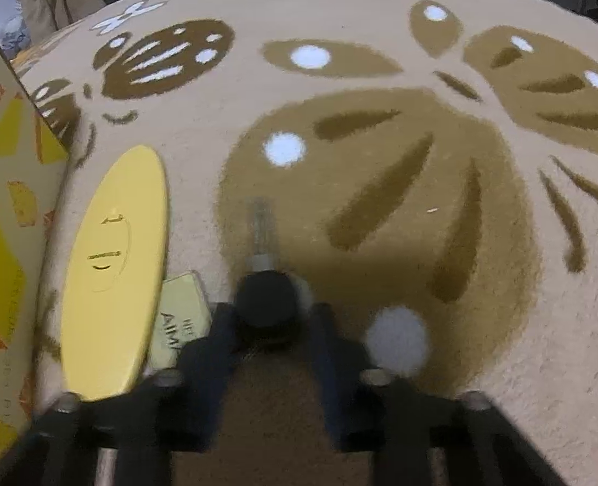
Which object, the spot at (219,166) or the spot at (255,6), has more distance to the camera?
The spot at (255,6) sits farther back.
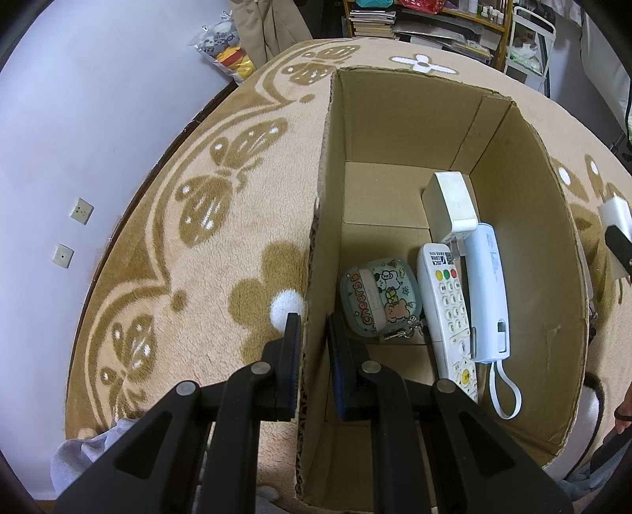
Which object, the spot at (495,332) or the spot at (404,146), has more distance to the camera?
The spot at (404,146) sits farther back.
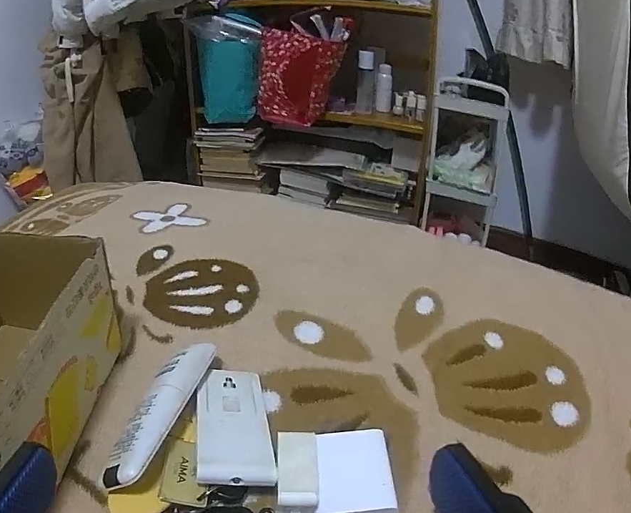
Which object, the spot at (21,62) or the spot at (316,495), has more distance to the camera?
The spot at (21,62) sits farther back.
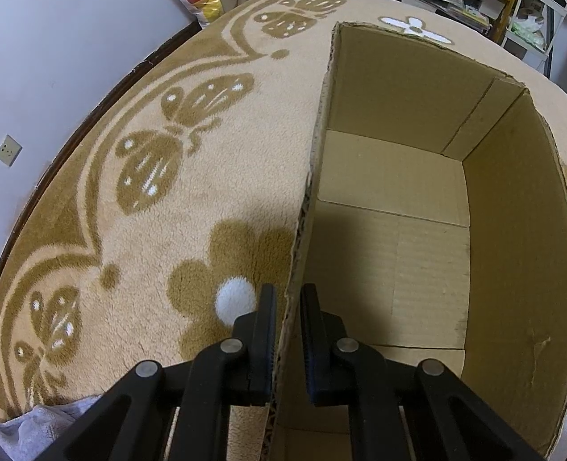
Which object, the spot at (281,82) or the spot at (97,59), has more distance to the camera?
The spot at (97,59) sits farther back.
